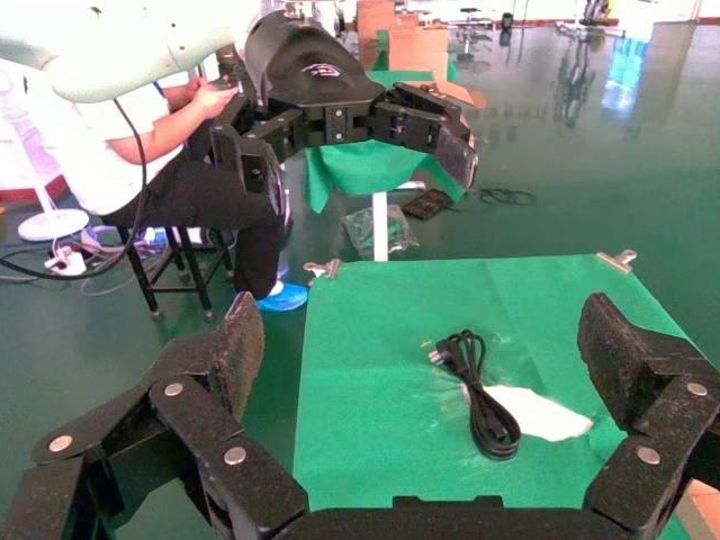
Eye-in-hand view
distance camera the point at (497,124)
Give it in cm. 330.6
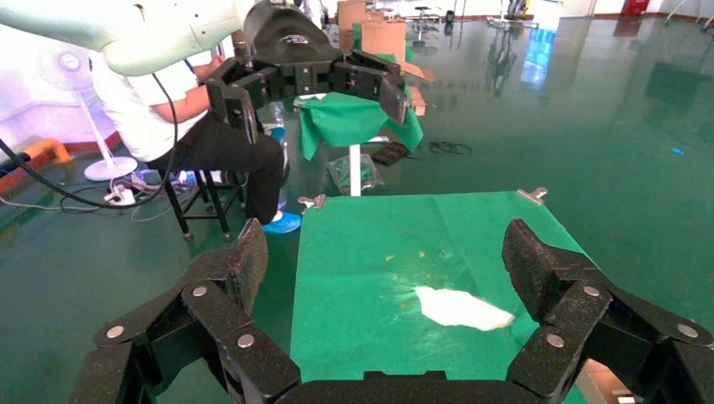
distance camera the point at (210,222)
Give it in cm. 190.1
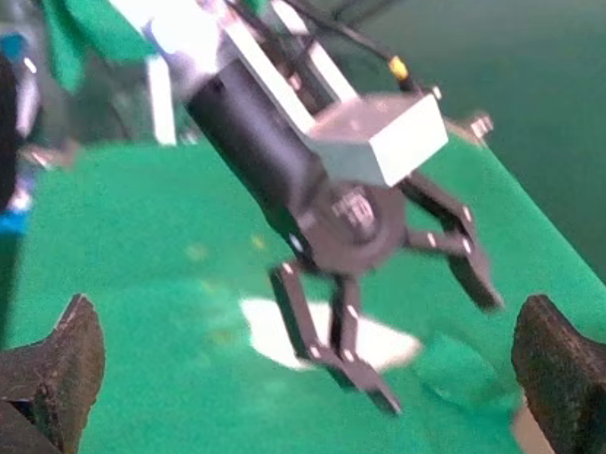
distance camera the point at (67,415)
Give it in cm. 11.4
